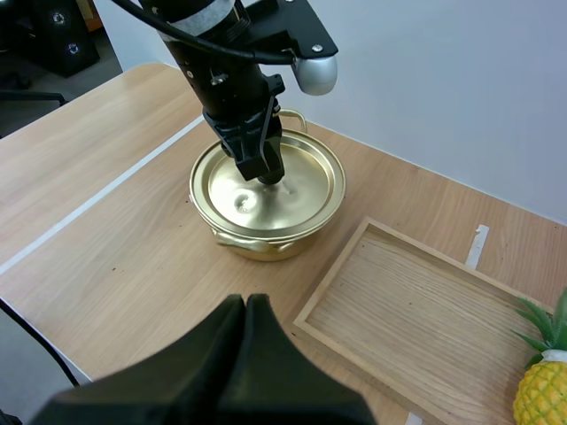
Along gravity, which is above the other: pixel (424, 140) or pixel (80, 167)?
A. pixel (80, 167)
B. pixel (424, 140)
B
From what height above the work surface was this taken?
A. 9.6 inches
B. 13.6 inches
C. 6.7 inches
B
